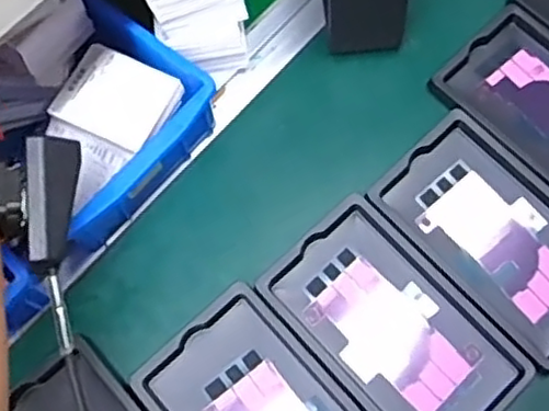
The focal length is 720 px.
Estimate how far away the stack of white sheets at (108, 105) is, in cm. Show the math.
Edge pixels: (68, 78), (165, 121)
Physical size ≈ 6.9 cm
Size in pixels = √((165 − 68)² + (121 − 78)²) = 106 px
Distance from the camera = focal length × physical size / size in pixels = 720 × 6.9 / 106 = 46.9 cm
